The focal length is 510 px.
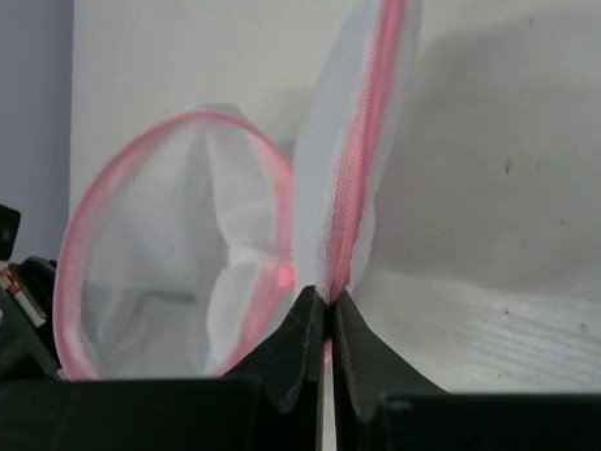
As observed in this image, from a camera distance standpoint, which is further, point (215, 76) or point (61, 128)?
point (61, 128)

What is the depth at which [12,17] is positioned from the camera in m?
0.70

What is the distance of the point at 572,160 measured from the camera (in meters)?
0.21

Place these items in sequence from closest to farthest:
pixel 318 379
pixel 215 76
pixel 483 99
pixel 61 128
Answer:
pixel 318 379, pixel 483 99, pixel 215 76, pixel 61 128

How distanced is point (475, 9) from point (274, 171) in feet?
0.42

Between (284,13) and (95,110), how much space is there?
384mm

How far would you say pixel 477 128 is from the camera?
0.793 ft

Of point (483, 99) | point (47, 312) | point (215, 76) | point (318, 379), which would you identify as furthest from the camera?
point (215, 76)

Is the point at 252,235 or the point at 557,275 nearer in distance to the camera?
the point at 557,275

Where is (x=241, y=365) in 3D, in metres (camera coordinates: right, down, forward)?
(-0.010, 0.025, 0.090)

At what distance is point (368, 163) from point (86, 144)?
628mm

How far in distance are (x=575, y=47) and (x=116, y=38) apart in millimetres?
529

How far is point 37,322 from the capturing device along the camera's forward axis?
36.1 centimetres

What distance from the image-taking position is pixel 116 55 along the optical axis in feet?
1.97

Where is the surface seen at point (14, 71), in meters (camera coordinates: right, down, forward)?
(-0.383, -0.208, 0.707)

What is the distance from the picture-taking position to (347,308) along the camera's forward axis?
0.12 m

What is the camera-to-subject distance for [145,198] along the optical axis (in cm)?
30.3

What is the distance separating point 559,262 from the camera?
0.695 feet

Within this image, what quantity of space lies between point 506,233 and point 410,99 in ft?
0.30

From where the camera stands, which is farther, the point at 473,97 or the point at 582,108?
the point at 473,97

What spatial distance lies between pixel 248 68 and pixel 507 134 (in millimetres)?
225

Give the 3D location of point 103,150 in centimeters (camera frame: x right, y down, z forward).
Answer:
(-23.8, -9.1, 63.4)

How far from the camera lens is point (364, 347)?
0.10 meters
